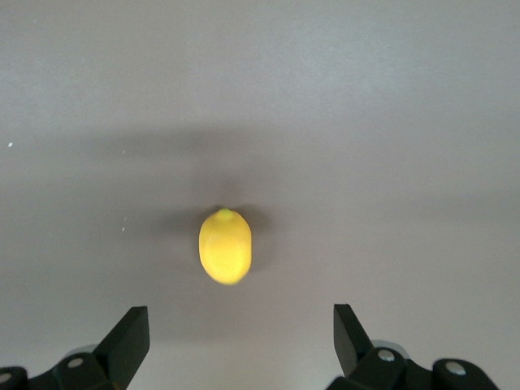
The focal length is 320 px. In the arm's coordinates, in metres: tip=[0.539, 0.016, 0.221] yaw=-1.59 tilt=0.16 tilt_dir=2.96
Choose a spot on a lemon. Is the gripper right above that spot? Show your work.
Lemon: at (224, 237)
Where the gripper would land: (255, 195)
Error right in the image ≈ -0.032 m
Error up in the image ≈ -0.032 m
Image right, in the arm's axes = (cos(yaw), sin(yaw)) = (cos(-1.59), sin(-1.59)) = (-0.019, -1.000)
Image up, in the arm's axes = (-sin(yaw), cos(yaw)) = (1.000, -0.019)
Move = error right * image right + error up * image up = -0.032 * (-0.019, -1.000) + (-0.032) * (1.000, -0.019) = (-0.031, 0.033) m
New position = tip + move = (0.539, 0.016) + (-0.031, 0.033) = (0.508, 0.049) m
Distance to move = sqrt((-0.031)^2 + 0.033^2) = 0.045 m
Lined up (within 0.02 m)? 0.045 >= 0.02, so no
